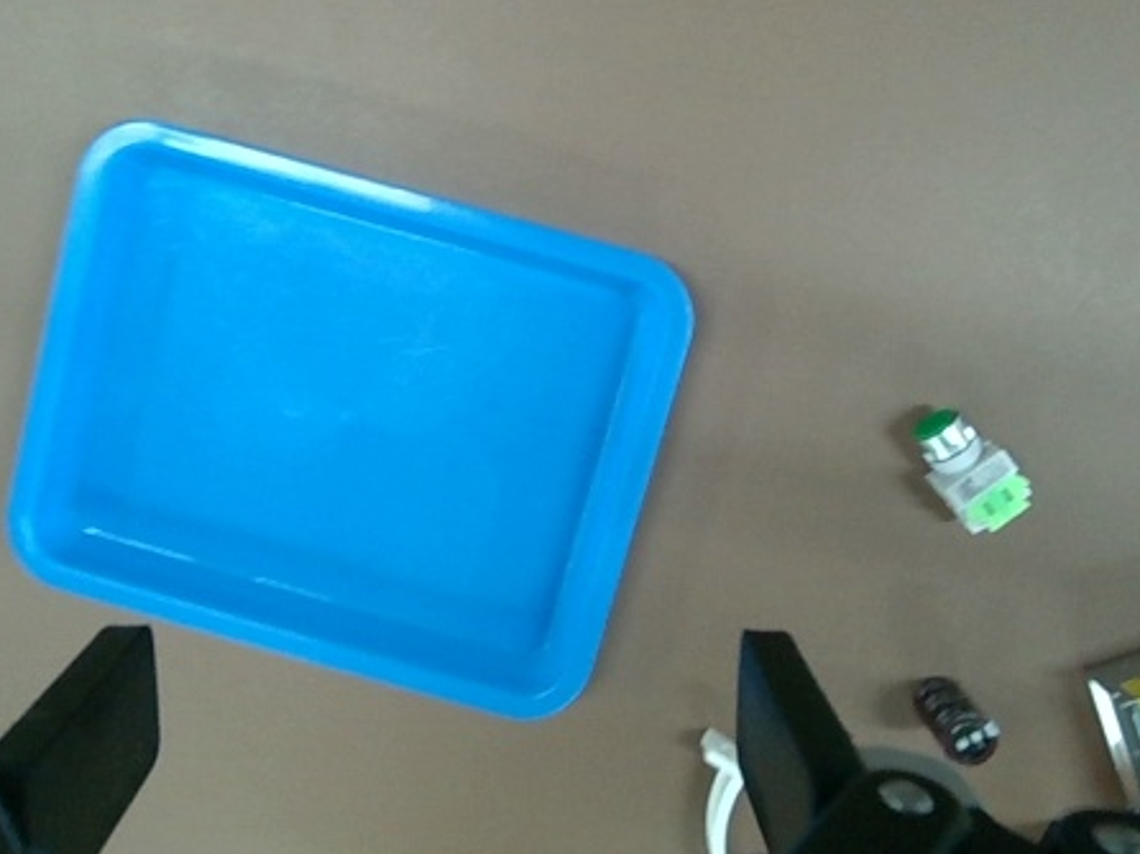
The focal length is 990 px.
(1) After a pan to centre the capacitor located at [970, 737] that goes twice as far as needed, on which side of centre does the capacitor end up, right or left?
Solution: left
(2) Relative to the capacitor, is steering to the left a move away from or toward it?
Solution: away from
